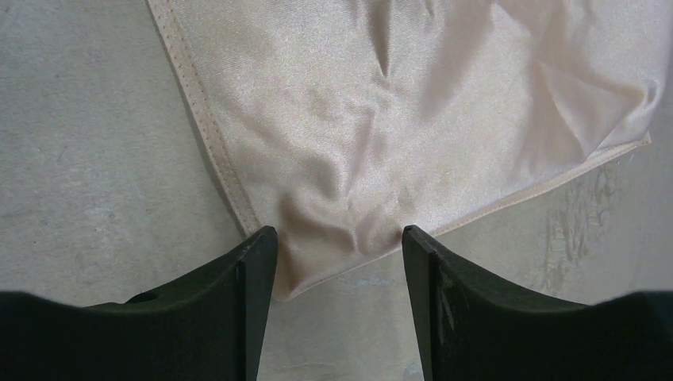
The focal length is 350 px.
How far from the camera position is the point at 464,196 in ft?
0.610

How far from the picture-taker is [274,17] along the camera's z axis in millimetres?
135

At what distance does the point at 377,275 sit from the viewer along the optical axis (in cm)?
18.2

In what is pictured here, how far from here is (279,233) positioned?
0.156 metres

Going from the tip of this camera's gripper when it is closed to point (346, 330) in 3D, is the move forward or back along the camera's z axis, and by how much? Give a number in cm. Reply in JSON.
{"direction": "forward", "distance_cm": 3.5}

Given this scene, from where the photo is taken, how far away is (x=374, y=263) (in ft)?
0.591

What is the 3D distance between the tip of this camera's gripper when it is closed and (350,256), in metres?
0.026

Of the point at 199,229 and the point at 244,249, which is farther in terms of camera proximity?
the point at 199,229

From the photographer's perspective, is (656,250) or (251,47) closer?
(251,47)

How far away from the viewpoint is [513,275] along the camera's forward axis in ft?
0.716

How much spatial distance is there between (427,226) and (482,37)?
0.098 m

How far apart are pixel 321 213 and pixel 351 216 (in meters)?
0.015

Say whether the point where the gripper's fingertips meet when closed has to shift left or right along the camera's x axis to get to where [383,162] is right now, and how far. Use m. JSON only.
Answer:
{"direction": "right", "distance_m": 0.021}

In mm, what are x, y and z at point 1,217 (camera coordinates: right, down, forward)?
(-121, 8, 121)

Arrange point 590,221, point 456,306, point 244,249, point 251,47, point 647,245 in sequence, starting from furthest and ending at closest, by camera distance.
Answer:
point 647,245 > point 590,221 > point 251,47 > point 244,249 > point 456,306

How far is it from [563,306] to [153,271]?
145 mm

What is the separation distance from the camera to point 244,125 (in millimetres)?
141

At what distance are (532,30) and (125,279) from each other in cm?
22.6

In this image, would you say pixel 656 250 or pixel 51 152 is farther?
pixel 656 250

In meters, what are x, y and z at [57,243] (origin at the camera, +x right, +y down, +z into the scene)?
(-0.108, 0.018, 0.129)

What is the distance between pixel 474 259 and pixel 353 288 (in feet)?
0.251

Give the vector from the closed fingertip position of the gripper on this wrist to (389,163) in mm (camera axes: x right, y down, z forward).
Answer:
(24, -31, 18)

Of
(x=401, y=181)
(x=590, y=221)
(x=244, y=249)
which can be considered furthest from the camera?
(x=590, y=221)

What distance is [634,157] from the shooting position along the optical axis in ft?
0.755

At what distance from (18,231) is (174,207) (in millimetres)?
52

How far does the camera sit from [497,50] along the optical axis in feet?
0.567

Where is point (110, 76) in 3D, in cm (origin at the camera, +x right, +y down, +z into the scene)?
(-8.3, -4.3, 12.2)
